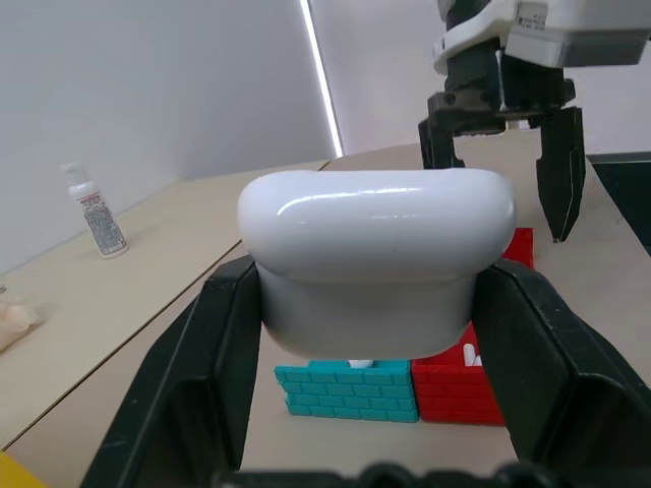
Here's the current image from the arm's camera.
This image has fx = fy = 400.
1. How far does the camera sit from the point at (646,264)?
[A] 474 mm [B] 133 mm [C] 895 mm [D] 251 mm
[D]
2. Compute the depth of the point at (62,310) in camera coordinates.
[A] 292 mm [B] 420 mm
[B]
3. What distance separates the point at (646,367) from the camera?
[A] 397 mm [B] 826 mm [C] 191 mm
[C]
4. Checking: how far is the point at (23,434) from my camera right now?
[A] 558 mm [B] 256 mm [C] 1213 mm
[B]
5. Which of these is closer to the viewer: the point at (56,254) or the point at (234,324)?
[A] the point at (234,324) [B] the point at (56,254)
[A]
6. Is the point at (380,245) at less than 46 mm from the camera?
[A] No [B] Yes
[A]
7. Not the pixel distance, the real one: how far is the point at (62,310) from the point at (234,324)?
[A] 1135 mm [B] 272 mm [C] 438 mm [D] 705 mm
[C]
